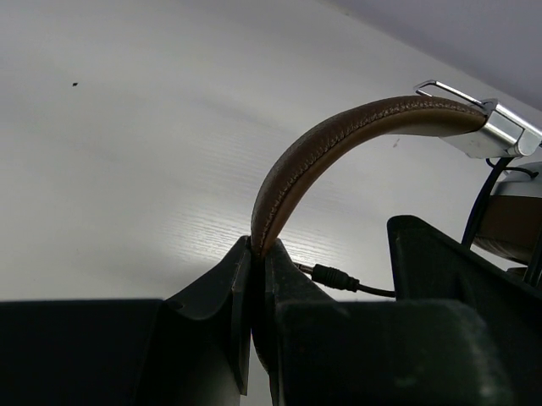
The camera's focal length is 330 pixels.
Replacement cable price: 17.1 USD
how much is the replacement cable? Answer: 17.1 USD
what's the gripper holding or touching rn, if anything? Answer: It looks to be gripping the brown padded band of a pair of headphones.
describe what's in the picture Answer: Dark gripper fingers are at a brown stitched headphone band with silver metal fittings, above a pale surface with a black cable in view.
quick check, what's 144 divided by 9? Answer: 16
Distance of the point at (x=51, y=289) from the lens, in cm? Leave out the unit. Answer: 25.0
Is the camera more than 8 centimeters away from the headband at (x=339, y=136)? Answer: yes
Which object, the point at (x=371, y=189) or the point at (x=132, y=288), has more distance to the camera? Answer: point at (x=371, y=189)
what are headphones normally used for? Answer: They're worn over the ears to listen to audio privately.
